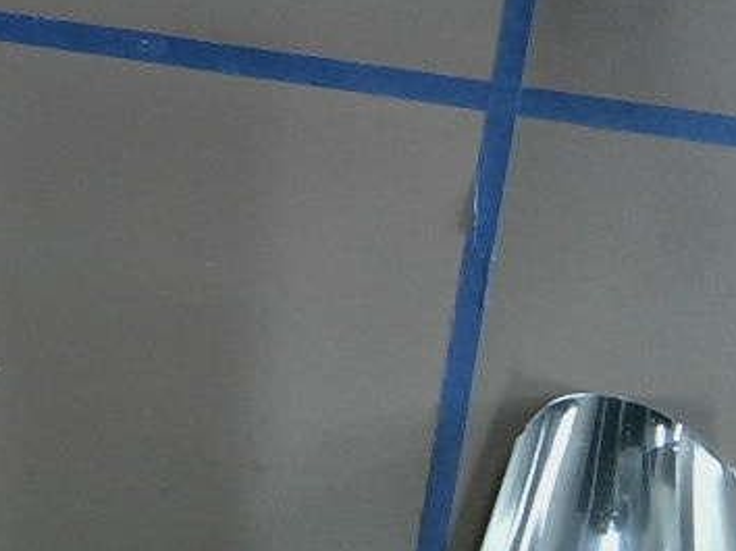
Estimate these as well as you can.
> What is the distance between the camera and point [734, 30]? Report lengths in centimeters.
approximately 32.9 centimeters
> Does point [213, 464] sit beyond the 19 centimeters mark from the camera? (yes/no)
yes
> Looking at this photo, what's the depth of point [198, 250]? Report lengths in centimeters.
approximately 32.8 centimeters
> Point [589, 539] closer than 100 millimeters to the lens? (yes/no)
no
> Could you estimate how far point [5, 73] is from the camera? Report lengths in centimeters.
approximately 31.9 centimeters
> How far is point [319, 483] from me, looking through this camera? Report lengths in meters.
approximately 0.337 meters
